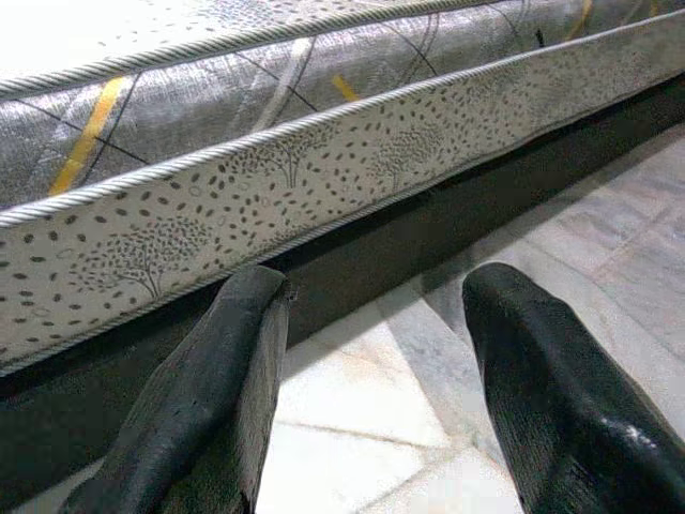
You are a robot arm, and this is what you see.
In the actual world, the surface at (116, 263) is how far from the surface at (40, 208)?
Answer: 7.3 cm
which one is more distant the surface at (116, 263) or the surface at (495, 93)
Answer: The surface at (495, 93)
Along the viewing direction, how far away is the surface at (40, 208)?
Answer: 27.6 cm
What's the depth of the surface at (292, 189) in this frame?
Answer: 40.4 cm
Out of the surface at (340, 205) and the surface at (394, 399), which one is the farther away?
Answer: The surface at (394, 399)
What's the range from the camera to the surface at (289, 446)?
Answer: 53.3 cm
